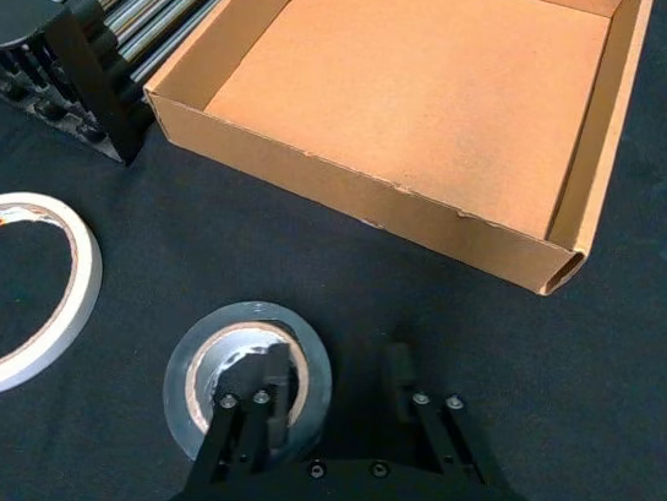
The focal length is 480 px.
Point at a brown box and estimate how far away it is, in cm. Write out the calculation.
Location: (355, 179)
Opposite edges: (201, 25), (621, 131)
Size in the image = √((621 − 201)² + (131 − 25)²) = 433 px
Real size ≈ 19.9 cm
Depth = focal length × real size / size in the image = 480 × 19.9 / 433 = 22.1 cm
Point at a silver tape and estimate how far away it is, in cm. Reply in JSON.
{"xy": [190, 370], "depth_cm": 18.3}
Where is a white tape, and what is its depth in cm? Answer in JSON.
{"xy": [3, 289], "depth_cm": 21.7}
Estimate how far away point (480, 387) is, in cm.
18.6
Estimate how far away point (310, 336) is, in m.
0.189
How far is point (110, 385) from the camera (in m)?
0.192
